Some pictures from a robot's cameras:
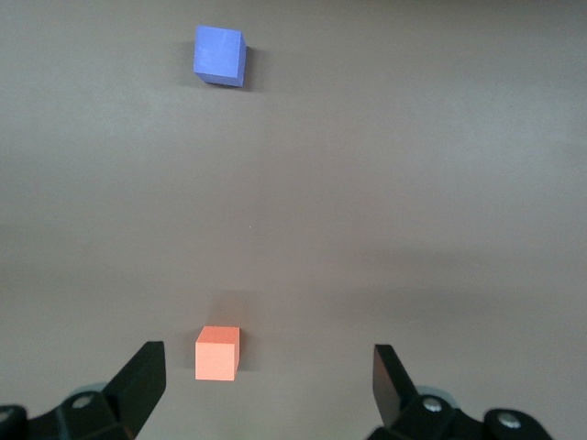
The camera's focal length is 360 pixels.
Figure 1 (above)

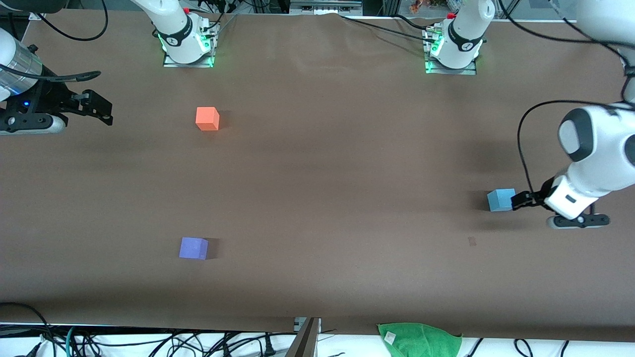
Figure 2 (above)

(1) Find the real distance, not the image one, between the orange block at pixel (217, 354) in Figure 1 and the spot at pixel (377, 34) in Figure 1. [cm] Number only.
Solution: 54.5
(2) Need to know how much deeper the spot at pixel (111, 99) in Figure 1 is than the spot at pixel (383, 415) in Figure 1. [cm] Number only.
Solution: 39.9
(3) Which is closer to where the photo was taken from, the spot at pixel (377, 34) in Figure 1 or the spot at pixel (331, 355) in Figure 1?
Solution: spot at pixel (377, 34) in Figure 1
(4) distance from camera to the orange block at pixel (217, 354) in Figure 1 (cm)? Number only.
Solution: 55.1
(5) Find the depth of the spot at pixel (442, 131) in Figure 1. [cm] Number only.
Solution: 55.4
